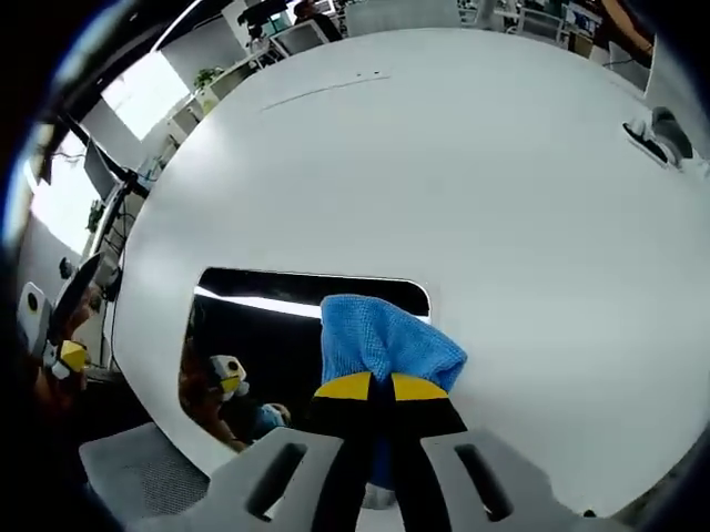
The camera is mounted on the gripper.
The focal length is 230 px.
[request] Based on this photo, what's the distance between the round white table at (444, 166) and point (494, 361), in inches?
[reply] 6.3in.
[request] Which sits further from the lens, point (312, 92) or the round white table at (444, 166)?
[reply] Point (312, 92).
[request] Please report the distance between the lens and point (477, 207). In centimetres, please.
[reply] 16.0cm.
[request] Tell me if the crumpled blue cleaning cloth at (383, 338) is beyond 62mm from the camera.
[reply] Yes.
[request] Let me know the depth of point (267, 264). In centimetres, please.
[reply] 18.9cm.
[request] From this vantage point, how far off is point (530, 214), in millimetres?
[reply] 146mm.
